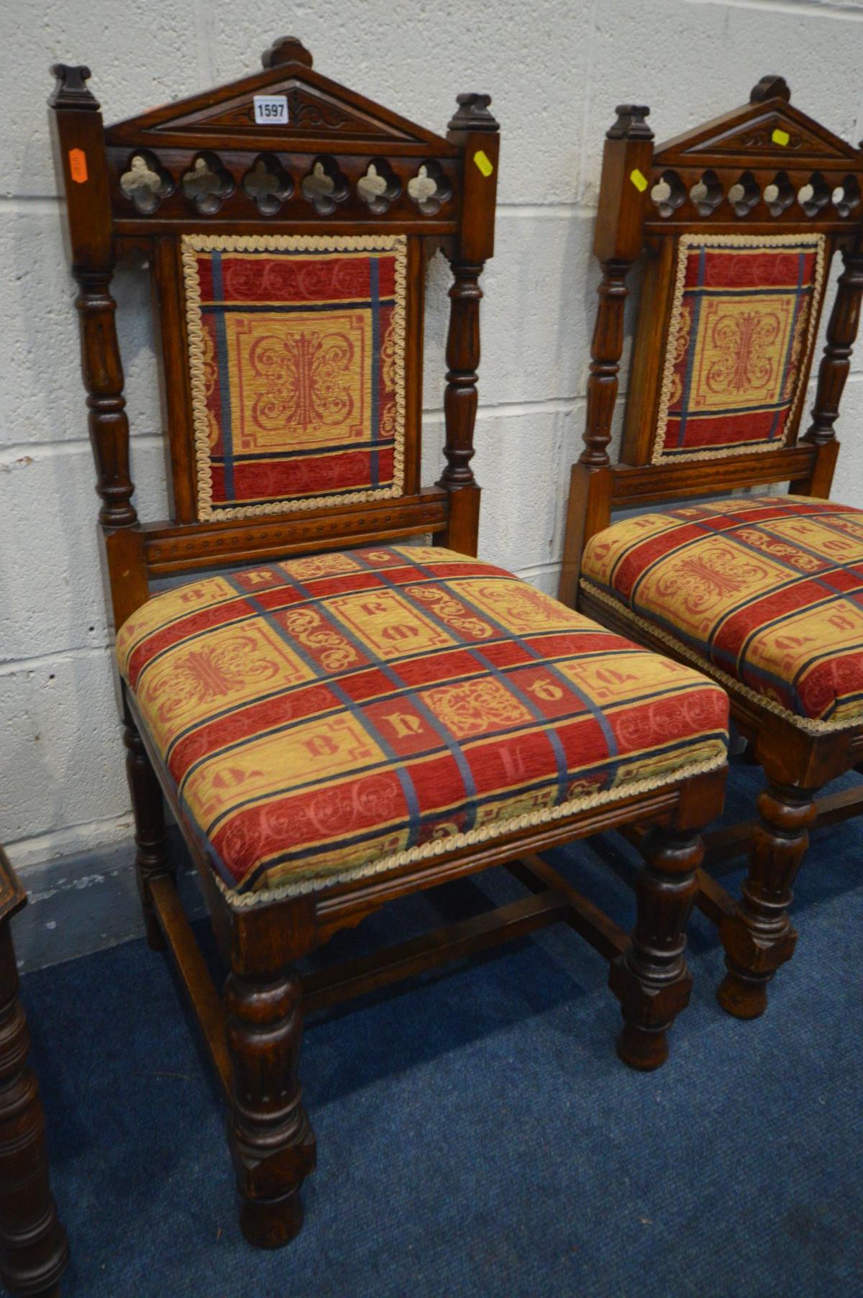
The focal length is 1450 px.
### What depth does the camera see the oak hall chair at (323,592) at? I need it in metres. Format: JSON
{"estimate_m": 1.43}

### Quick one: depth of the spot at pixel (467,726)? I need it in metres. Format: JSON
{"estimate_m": 1.23}

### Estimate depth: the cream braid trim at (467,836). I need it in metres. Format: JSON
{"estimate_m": 1.23}

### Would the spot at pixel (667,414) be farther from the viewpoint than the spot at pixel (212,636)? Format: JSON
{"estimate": true}

